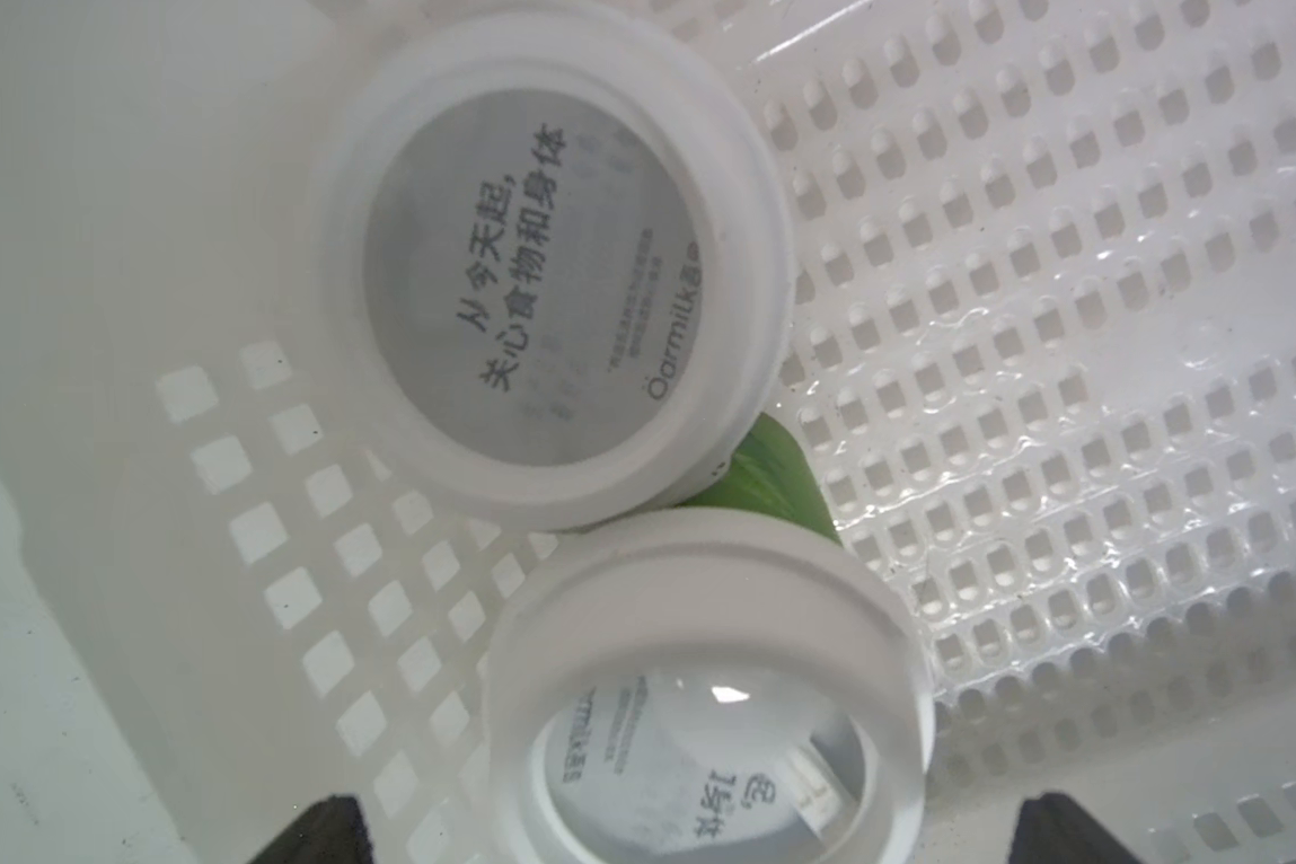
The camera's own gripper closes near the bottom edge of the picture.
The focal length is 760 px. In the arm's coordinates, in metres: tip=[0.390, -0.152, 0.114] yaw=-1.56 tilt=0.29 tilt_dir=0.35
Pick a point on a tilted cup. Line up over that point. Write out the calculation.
Tilted cup: pixel (708, 734)
Spot straight below the gripper: (708, 728)
Error right in the picture ≈ 0.001 m
Error up in the picture ≈ -0.001 m
Picture right, in the arm's axes = (cos(yaw), sin(yaw)) = (cos(-1.56), sin(-1.56)) = (0.011, -1.000)
Picture up, in the arm's axes = (-sin(yaw), cos(yaw)) = (1.000, 0.011)
Move = error right × picture right + error up × picture up = 0.001 × (0.011, -1.000) + (-0.001) × (1.000, 0.011) = (-0.001, -0.001) m
Goal = tip + move = (0.390, -0.152) + (-0.001, -0.001) = (0.389, -0.153) m
Distance to move = √((-0.001)² + (-0.001)²) = 0.001 m
Lined up before moving (within 0.02 m)? 0.001 < 0.02, so yes
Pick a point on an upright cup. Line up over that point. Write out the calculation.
Upright cup: pixel (564, 263)
Spot straight below the gripper: (708, 728)
Error right in the picture ≈ -0.018 m
Error up in the picture ≈ 0.066 m
Picture right, in the arm's axes = (cos(yaw), sin(yaw)) = (cos(-1.56), sin(-1.56)) = (0.011, -1.000)
Picture up, in the arm's axes = (-sin(yaw), cos(yaw)) = (1.000, 0.011)
Move = error right × picture right + error up × picture up = -0.018 × (0.011, -1.000) + 0.066 × (1.000, 0.011) = (0.066, 0.019) m
Goal = tip + move = (0.390, -0.152) + (0.066, 0.019) = (0.456, -0.133) m
Distance to move = √(0.066² + 0.019²) = 0.069 m
Lined up before moving (within 0.02 m)? 0.069 ≥ 0.02, so no
